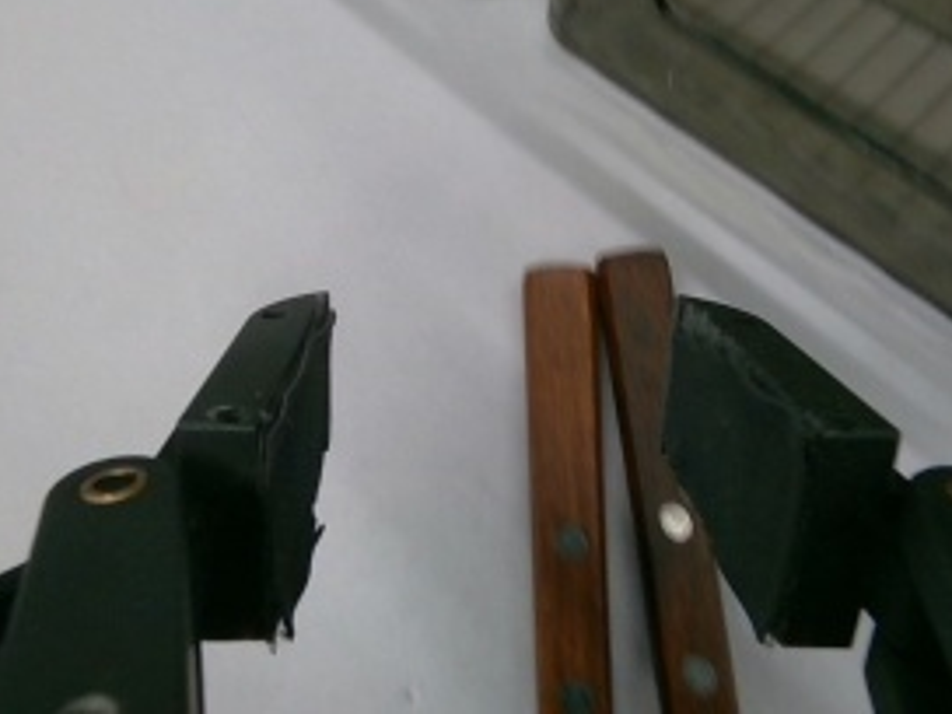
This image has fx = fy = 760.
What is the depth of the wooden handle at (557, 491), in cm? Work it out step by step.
Real size: about 1.3 cm
Opposite edges: (534, 493), (600, 490)
Size in pixels = sqrt((600 - 534)^2 + (493 - 490)^2) = 66 px
Distance = focal length * real size / size in pixels = 760 * 1.3 / 66 = 15.0 cm
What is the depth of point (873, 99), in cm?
18.8
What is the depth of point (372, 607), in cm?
15.3
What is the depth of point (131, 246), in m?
0.20
